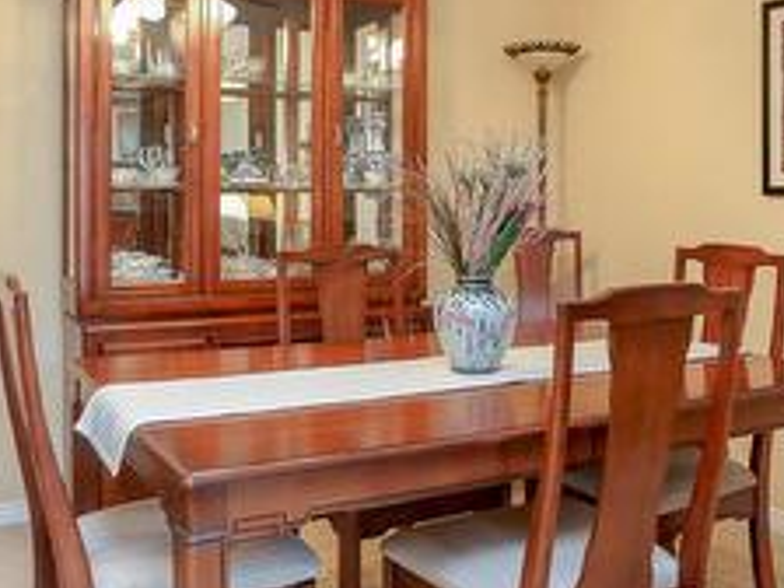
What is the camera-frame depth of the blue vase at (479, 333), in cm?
228.1
